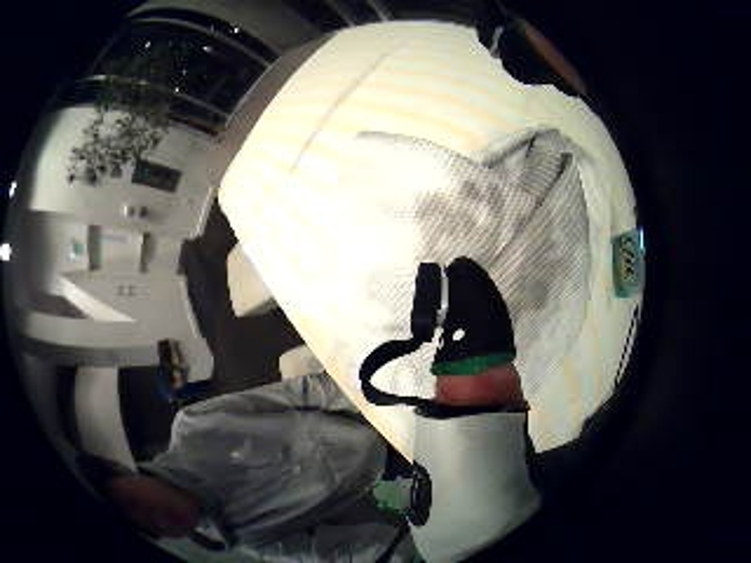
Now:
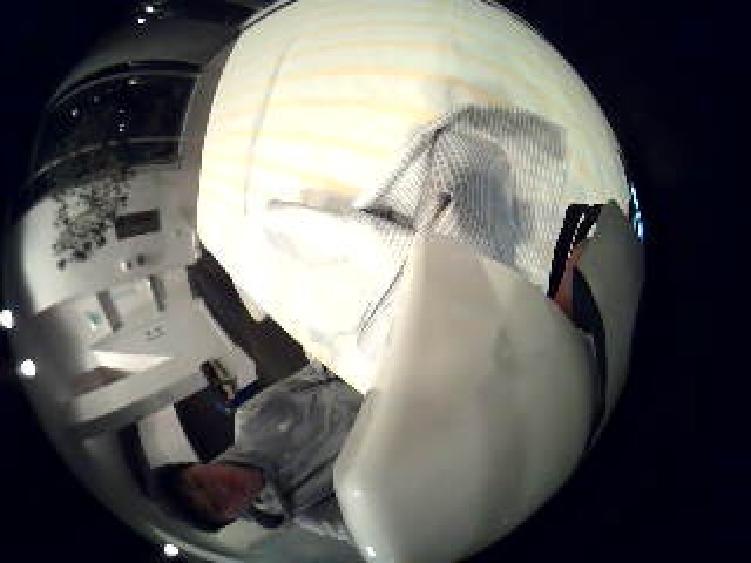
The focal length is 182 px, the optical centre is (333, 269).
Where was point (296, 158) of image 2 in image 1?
[384, 127]
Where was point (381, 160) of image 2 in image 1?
[479, 148]
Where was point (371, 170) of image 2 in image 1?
[469, 153]
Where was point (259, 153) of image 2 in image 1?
[337, 119]
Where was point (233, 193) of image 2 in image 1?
[286, 152]
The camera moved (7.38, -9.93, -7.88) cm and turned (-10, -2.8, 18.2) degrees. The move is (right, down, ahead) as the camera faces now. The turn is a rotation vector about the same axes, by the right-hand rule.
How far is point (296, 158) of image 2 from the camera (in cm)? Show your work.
Match in image 1: (384, 127)
Lens distortion: too large to triangulate
Depth by eye ≈ 27.6 cm
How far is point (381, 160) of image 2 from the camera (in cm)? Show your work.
Match in image 1: (479, 148)
Lens distortion: too large to triangulate
Depth by eye ≈ 20.2 cm
